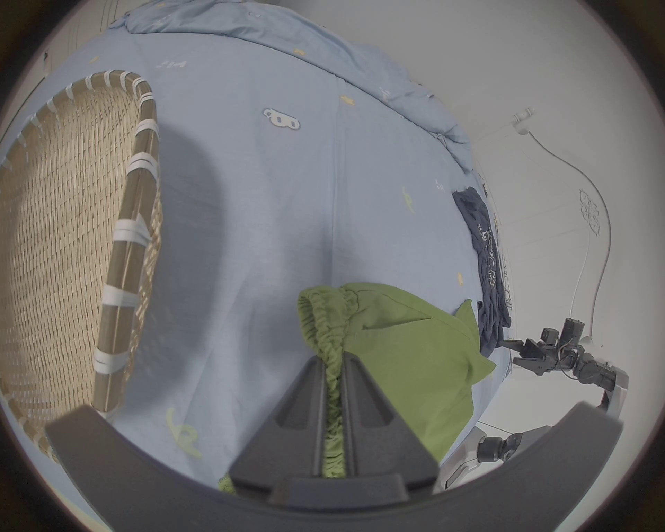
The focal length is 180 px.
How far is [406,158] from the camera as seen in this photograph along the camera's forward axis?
0.334 meters

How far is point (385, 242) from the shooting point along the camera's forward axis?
23.4cm

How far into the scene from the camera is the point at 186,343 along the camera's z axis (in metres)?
0.104

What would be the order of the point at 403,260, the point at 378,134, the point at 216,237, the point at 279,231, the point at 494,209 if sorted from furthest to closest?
the point at 494,209 → the point at 378,134 → the point at 403,260 → the point at 279,231 → the point at 216,237

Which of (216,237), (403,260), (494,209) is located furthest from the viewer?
(494,209)

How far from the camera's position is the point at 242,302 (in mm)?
133

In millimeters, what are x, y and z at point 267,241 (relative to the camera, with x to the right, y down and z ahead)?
(-57, -22, 153)

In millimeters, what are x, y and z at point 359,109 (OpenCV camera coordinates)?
(55, -320, 292)

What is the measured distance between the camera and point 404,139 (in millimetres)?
360

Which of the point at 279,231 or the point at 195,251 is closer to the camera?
the point at 195,251

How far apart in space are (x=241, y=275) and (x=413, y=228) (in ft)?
0.861

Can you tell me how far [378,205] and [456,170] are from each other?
59.6 centimetres

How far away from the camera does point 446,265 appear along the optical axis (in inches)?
12.67

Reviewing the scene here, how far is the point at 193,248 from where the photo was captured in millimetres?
119

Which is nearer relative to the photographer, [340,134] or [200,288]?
[200,288]

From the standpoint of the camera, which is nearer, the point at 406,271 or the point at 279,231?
the point at 279,231

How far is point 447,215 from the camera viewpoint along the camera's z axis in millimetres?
380

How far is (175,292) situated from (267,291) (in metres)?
0.074

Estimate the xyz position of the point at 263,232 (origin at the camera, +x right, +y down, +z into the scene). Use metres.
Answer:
(-0.062, -0.030, 0.152)

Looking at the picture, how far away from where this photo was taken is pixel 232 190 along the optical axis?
14.3 centimetres

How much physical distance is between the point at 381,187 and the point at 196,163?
0.792 feet

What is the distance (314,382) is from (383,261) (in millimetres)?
180

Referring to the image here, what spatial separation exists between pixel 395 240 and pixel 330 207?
10.8 centimetres
